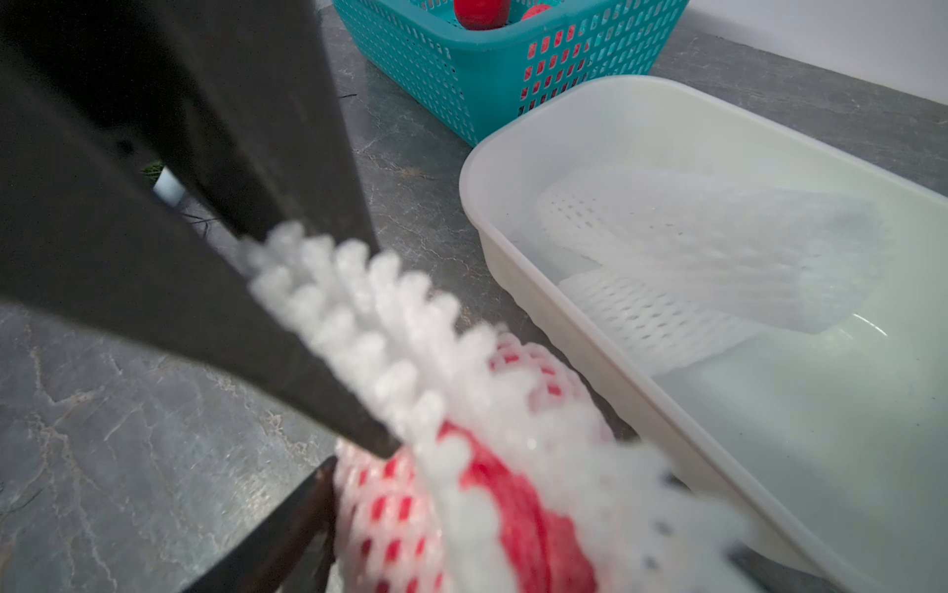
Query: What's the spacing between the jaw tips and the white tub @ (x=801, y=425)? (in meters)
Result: Around 0.169 meters.
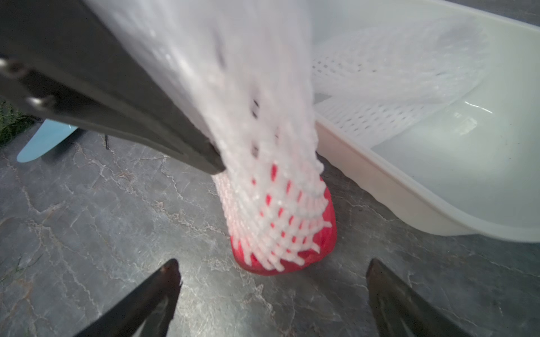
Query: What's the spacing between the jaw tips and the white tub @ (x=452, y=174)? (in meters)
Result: Around 0.173 meters.
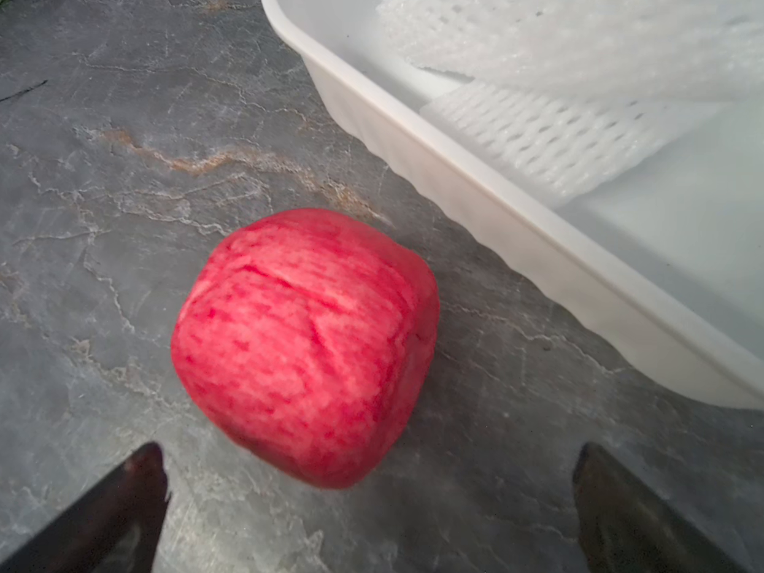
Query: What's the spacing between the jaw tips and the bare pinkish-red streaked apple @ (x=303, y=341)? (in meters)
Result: Around 0.032 meters.
